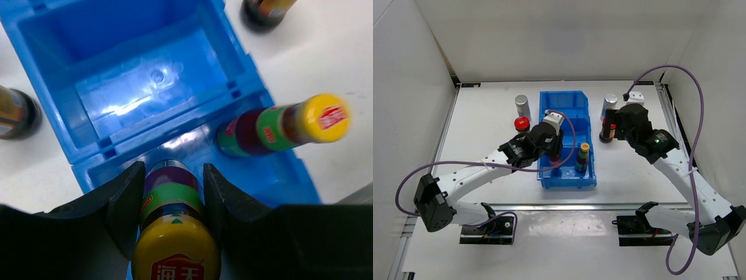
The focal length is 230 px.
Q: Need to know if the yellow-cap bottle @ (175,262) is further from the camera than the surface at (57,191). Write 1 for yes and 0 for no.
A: 0
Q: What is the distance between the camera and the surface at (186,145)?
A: 32.9 cm
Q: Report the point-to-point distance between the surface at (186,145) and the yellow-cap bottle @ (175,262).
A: 24.9 cm
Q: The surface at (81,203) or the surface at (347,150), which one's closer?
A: The surface at (81,203)
